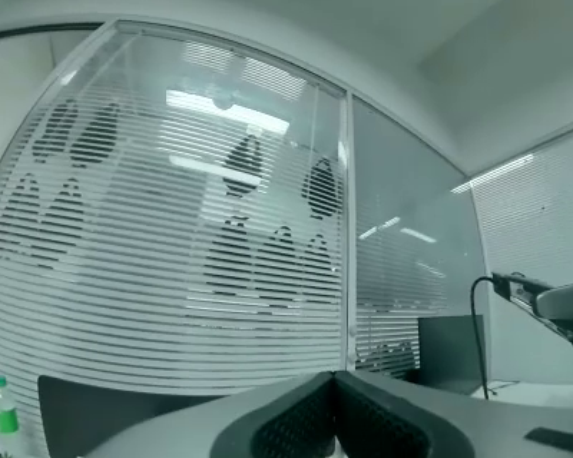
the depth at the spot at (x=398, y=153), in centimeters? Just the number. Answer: 111.1
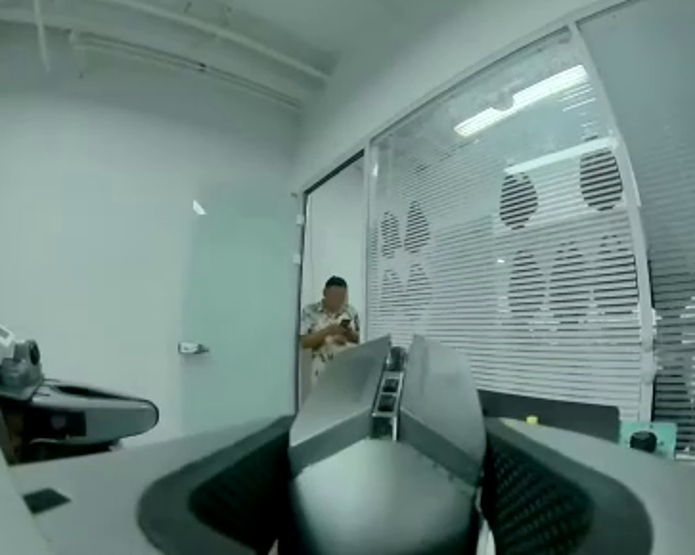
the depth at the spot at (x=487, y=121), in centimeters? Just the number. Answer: 105.1
